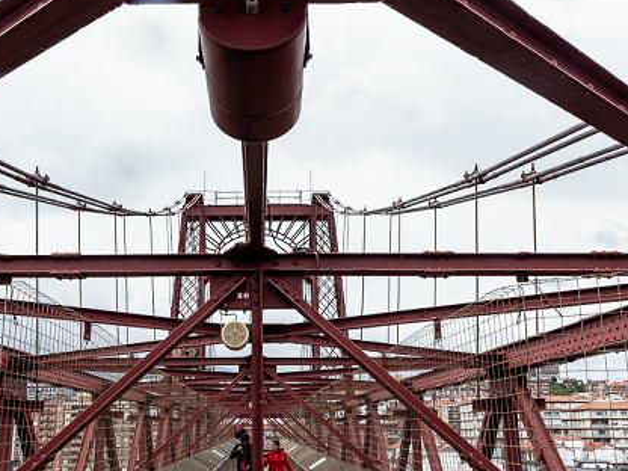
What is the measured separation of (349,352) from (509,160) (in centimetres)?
785

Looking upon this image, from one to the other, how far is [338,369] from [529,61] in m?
12.9

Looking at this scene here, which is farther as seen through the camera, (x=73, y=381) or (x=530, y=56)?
(x=73, y=381)

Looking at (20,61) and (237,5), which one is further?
(20,61)

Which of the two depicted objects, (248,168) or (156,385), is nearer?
(248,168)

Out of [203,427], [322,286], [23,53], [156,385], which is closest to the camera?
[23,53]

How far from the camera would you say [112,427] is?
1374 cm

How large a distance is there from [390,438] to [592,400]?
12.8 meters

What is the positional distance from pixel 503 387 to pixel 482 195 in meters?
8.48

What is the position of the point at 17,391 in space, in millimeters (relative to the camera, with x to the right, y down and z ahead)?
(-3716, 1958, 8192)

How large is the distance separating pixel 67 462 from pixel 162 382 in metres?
4.21

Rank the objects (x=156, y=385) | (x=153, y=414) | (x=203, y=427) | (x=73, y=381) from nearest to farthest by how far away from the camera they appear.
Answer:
(x=73, y=381) < (x=156, y=385) < (x=153, y=414) < (x=203, y=427)

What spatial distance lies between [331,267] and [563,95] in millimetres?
3889

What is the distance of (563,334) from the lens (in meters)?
7.63

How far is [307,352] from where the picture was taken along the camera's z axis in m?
24.7

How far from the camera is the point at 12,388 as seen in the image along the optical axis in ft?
27.9

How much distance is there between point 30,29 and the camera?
2.87 metres

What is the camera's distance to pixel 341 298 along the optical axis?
2944cm

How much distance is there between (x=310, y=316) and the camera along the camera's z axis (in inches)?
251

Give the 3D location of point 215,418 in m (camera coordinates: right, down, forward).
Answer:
(-4.05, 7.48, 27.27)

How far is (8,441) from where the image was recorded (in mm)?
8154

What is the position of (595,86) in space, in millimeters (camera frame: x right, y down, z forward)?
(1397, -742, 3477)

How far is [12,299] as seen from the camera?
651 cm
